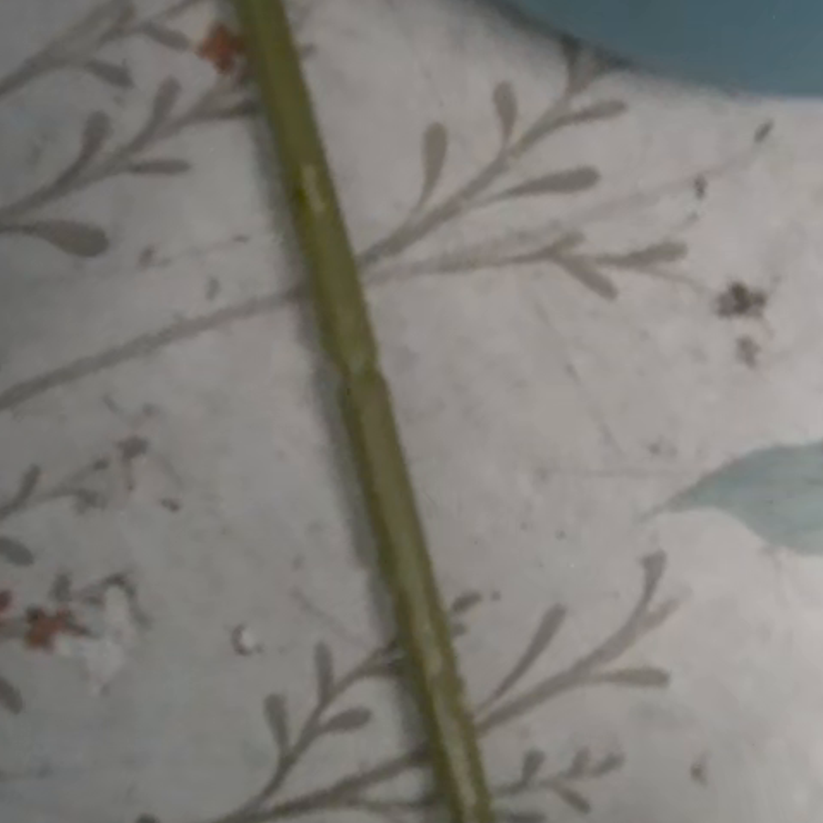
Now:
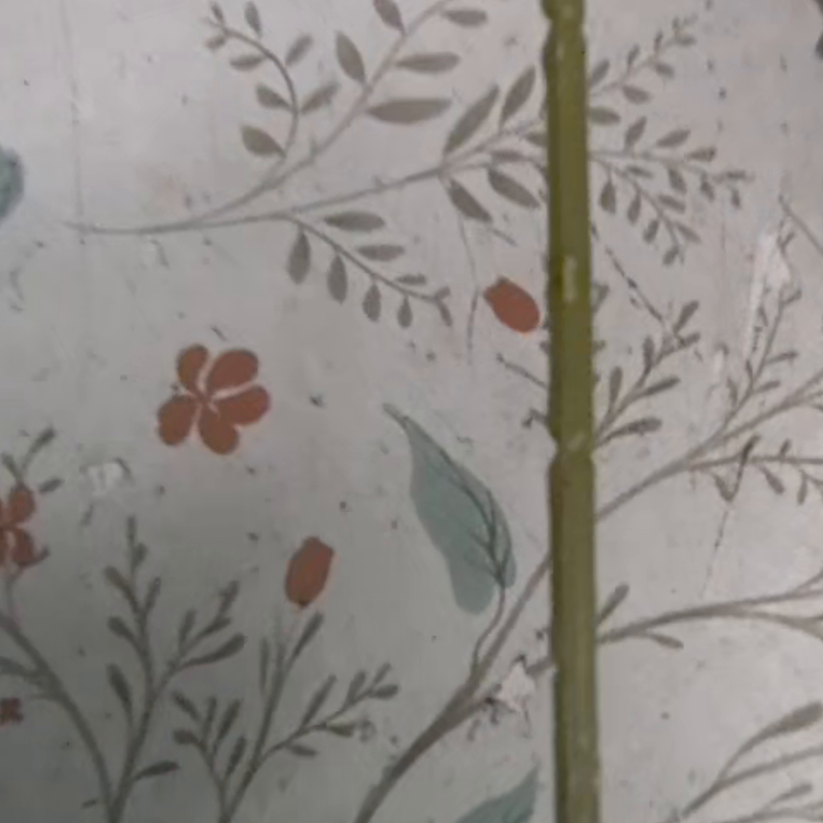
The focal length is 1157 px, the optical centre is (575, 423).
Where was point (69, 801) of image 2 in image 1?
out of view
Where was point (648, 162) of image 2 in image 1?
out of view
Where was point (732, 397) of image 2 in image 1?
out of view
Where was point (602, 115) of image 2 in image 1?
out of view
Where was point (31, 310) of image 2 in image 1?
out of view
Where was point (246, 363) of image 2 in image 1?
out of view
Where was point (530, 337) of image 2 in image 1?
out of view
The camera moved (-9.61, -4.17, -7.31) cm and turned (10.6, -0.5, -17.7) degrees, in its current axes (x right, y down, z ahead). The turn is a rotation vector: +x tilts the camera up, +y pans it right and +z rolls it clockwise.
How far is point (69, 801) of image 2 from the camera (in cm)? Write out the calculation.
In image 1: out of view, so can't triangulate
Depth by eye ≈ 16.7 cm
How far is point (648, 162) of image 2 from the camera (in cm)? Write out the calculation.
In image 1: out of view, so can't triangulate
Depth by eye ≈ 18.5 cm
